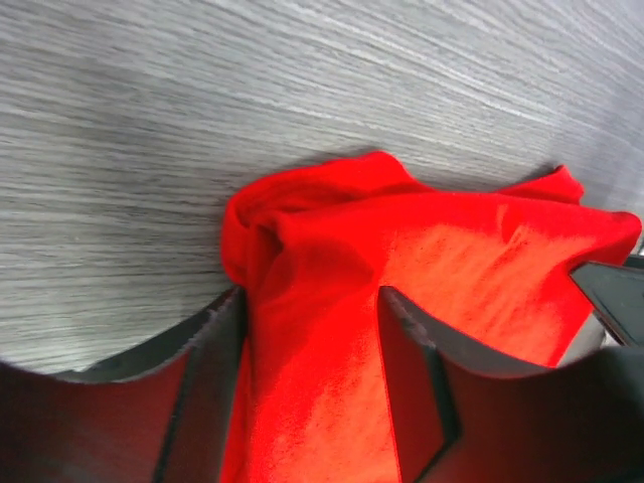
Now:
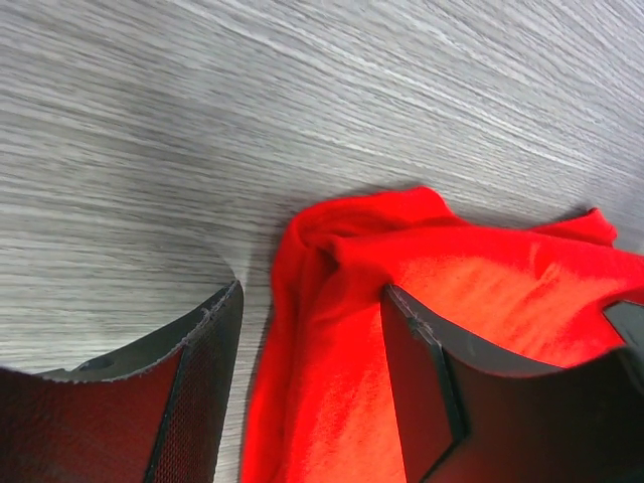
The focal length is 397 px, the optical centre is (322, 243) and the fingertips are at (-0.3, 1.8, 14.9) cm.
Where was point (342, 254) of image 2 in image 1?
[289, 232]
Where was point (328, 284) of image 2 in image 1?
[275, 265]
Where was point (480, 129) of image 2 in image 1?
[438, 83]
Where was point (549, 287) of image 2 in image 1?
[518, 250]
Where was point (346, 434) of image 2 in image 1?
[313, 422]
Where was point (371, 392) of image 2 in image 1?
[337, 377]
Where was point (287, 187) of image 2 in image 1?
[222, 160]
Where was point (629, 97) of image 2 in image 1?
[593, 43]
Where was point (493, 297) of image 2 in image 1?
[461, 265]
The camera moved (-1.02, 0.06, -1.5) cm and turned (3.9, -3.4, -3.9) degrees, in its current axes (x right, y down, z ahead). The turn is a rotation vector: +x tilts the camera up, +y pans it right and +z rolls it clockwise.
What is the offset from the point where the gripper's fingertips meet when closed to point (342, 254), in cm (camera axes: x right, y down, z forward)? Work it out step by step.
Same point in image 1: (289, 232)
Lens distortion: small
Corrected for the turn = (289, 232) rotated by (-3.9, 3.4, 3.9) degrees = (313, 258)
Parallax in x = 313 - 342 = -29 px
Pixels from centre = 313 - 322 = -9 px
Depth = (focal length × move right - pixels from centre × move ahead) / parallax = (397 × (-1.02) - (-9) × (-1.5)) / (-29) = (-404.94 - 13.5) / (-29) = -418.44 / (-29) = 14.4 cm
Right of the camera = (x - centre x) × depth / focal length = (342 - 322) × 14.4 / 397 = 0.7 cm
Down from the camera = (y - centre y) × depth / focal length = (254 - 243) × 14.4 / 397 = 0.4 cm
From the fingertips = (right, down, depth) - fingertips = (0.7, 0.4, 14.4) - (-0.3, 1.8, 14.9) = (1.0, -1.4, -0.5) cm
Between the fingers? maybe
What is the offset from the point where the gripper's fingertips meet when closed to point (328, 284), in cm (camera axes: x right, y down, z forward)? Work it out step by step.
Same point in image 1: (275, 265)
Lens distortion: small
Corrected for the turn = (275, 265) rotated by (-3.9, 3.4, 3.9) degrees = (296, 290)
Parallax in x = 296 - 328 = -32 px
Pixels from centre = 296 - 322 = -26 px
Depth = (focal length × move right - pixels from centre × move ahead) / parallax = (397 × (-1.02) - (-26) × (-1.5)) / (-32) = (-404.94 - 39) / (-32) = -443.94 / (-32) = 13.9 cm
Right of the camera = (x - centre x) × depth / focal length = (328 - 322) × 13.9 / 397 = 0.2 cm
Down from the camera = (y - centre y) × depth / focal length = (284 - 243) × 13.9 / 397 = 1.4 cm
From the fingertips = (right, down, depth) - fingertips = (0.2, 1.4, 13.9) - (-0.3, 1.8, 14.9) = (0.5, -0.4, -1.0) cm
Between the fingers? maybe
